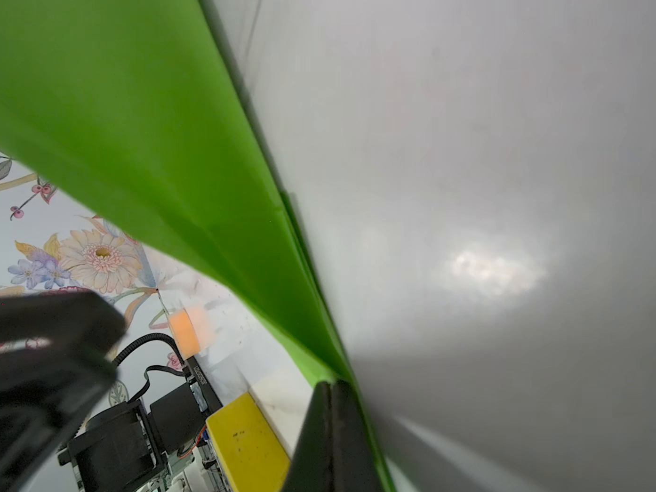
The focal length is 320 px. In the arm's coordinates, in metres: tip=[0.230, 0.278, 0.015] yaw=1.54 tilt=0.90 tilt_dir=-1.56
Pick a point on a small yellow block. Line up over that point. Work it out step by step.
Small yellow block: at (248, 450)
Spot straight below the gripper: (340, 387)
Gap right in the picture ≈ -0.062 m
Gap up in the picture ≈ -0.109 m
Picture right, in the arm's axes = (cos(yaw), sin(yaw)) = (cos(1.54), sin(1.54)) = (0.031, 1.000)
Picture up, in the arm's axes = (-sin(yaw), cos(yaw)) = (-1.000, 0.031)
Move = gap right × picture right + gap up × picture up = -0.062 × (0.031, 1.000) + (-0.109) × (-1.000, 0.031) = (0.107, -0.065) m
Goal = tip + move = (0.230, 0.278) + (0.107, -0.065) = (0.337, 0.213) m
Length of the move = √(0.107² + (-0.065)²) = 0.125 m
Lined up to begin with (within 0.02 m)? 0.125 ≥ 0.02, so no
